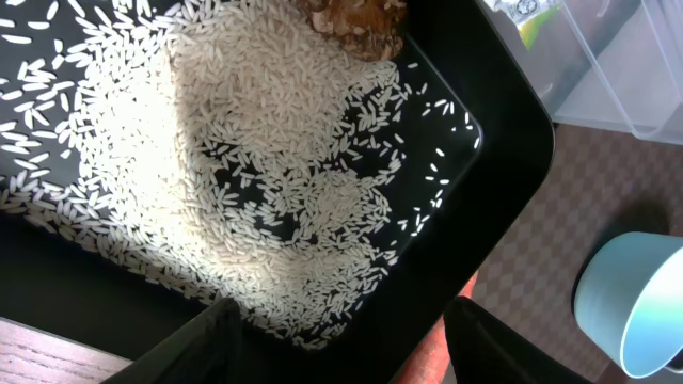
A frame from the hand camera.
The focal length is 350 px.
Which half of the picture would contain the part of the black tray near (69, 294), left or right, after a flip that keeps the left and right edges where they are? Left
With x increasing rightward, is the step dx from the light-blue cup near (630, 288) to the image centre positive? No
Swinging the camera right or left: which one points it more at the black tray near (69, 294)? Left
